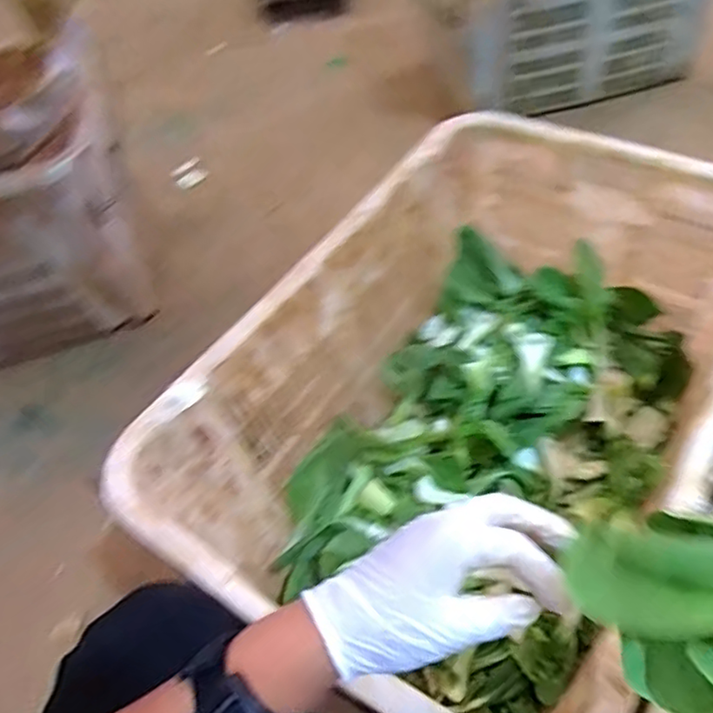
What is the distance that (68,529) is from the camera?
0.920 m

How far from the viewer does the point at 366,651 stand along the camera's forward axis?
30.2 cm

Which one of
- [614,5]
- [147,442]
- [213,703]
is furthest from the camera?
[614,5]

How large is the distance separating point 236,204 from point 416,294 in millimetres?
634

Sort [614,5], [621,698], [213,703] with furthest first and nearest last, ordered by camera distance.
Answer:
[614,5] → [621,698] → [213,703]

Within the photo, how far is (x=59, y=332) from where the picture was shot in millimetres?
1146

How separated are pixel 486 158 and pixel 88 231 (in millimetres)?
619

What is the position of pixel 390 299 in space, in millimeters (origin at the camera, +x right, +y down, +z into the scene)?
(50, -79, 849)

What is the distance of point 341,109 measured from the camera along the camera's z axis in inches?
70.28

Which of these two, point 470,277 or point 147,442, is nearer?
point 147,442

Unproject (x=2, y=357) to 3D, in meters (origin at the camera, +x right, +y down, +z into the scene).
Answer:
(-0.604, 0.002, 1.151)

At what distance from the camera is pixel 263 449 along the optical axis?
741 mm

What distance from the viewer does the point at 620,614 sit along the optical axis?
0.287 meters

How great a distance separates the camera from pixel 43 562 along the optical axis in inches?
35.92

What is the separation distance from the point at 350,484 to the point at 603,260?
19.02 inches

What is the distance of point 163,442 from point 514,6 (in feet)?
3.633

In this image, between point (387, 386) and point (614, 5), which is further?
point (614, 5)

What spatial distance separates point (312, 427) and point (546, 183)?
0.463 m

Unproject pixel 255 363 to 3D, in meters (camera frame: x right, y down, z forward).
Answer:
(-0.104, 0.008, 0.669)

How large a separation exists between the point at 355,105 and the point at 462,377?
1212 mm

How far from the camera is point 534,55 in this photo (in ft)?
4.195

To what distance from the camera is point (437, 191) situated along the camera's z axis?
827 millimetres

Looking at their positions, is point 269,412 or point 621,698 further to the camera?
point 269,412
